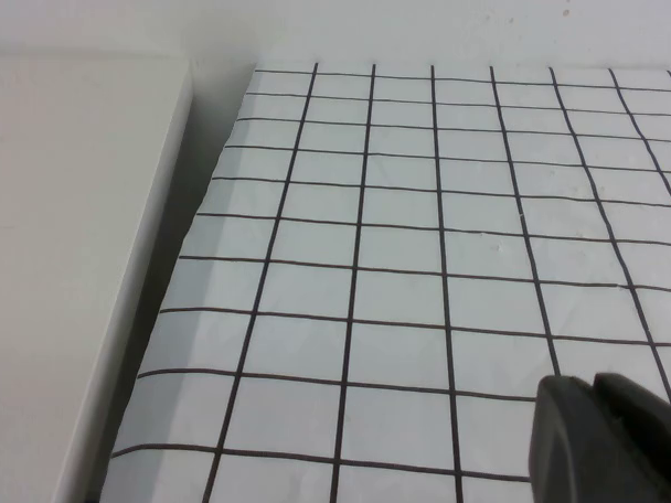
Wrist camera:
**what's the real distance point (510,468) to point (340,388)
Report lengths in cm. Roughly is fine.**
8 centimetres

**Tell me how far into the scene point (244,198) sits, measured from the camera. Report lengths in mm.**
434 millimetres

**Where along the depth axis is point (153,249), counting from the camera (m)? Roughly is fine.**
0.46 metres

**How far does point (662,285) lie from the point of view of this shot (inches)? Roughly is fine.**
15 inches

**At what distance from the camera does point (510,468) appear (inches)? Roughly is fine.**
11 inches

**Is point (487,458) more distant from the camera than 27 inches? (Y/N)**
N

